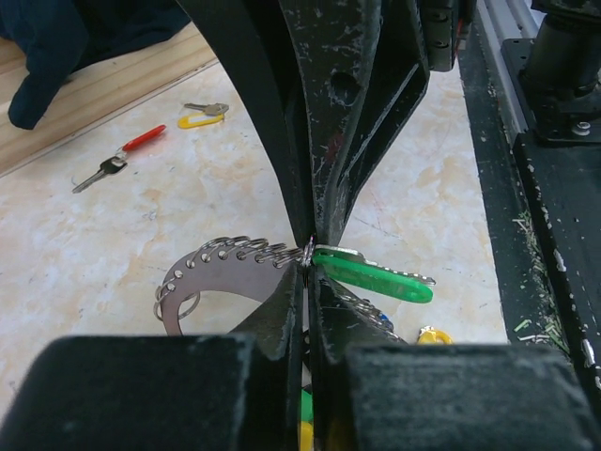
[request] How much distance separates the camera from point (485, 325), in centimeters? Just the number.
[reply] 22.4
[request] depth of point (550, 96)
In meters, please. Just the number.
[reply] 0.352
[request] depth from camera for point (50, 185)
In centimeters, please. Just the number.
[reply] 33.8
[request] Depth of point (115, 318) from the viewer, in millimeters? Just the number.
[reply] 244
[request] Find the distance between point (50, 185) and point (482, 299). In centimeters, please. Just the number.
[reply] 37.6
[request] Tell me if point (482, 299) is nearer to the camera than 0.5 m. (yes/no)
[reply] Yes
